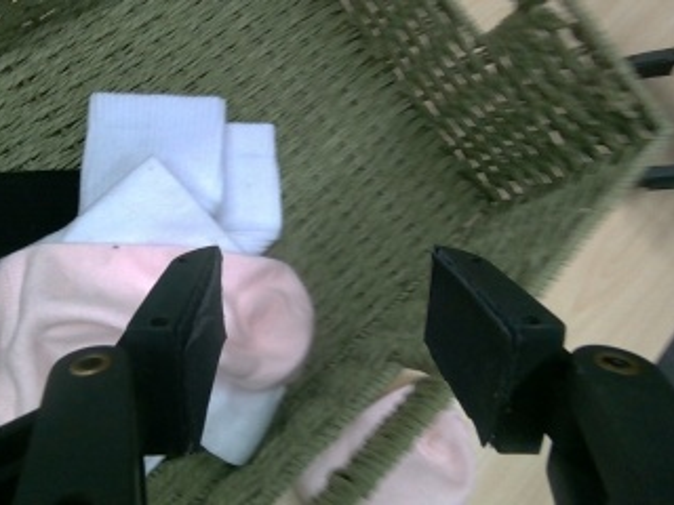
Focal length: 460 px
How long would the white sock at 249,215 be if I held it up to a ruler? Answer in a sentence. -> My estimate is 0.073 meters.
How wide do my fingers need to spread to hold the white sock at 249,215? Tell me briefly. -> The white sock at 249,215: about 0.031 meters.
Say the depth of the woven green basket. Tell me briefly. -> Close to 0.278 meters.
